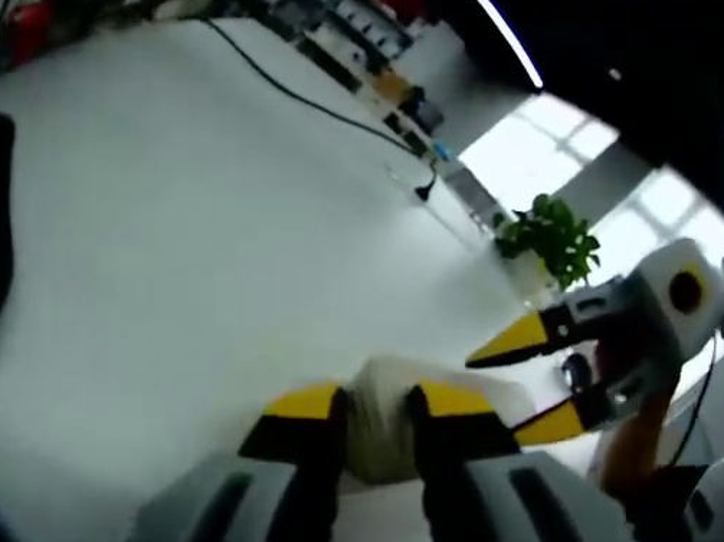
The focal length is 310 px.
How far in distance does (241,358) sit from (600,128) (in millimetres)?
3959

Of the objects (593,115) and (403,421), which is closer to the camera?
(403,421)

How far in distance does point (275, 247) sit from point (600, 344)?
0.218m

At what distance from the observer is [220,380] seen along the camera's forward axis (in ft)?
0.313

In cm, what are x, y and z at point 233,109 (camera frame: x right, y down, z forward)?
(-11.5, -13.9, 21.9)

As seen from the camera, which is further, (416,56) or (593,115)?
(416,56)

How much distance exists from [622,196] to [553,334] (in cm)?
310.3

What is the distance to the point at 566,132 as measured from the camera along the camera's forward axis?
2756 millimetres

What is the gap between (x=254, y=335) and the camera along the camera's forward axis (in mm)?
119

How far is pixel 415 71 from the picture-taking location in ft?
13.450

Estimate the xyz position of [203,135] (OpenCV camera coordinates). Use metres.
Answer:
(-0.109, -0.089, 0.168)

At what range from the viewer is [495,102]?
3890mm

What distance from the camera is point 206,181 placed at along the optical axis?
0.488 ft

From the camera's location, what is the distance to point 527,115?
10.930 ft

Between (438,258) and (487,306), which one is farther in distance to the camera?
(487,306)

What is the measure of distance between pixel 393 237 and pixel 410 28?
16.597 feet

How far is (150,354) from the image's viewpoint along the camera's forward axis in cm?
7.9

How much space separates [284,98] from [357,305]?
0.309m

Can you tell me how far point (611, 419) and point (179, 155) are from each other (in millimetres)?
282

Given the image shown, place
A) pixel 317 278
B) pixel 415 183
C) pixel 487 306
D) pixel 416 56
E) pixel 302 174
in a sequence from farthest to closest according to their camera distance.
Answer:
pixel 416 56 → pixel 415 183 → pixel 487 306 → pixel 302 174 → pixel 317 278

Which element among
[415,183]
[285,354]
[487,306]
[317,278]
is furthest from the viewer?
[415,183]

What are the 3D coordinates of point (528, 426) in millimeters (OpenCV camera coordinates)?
(78, 76, 114)

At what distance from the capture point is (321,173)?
0.919 ft
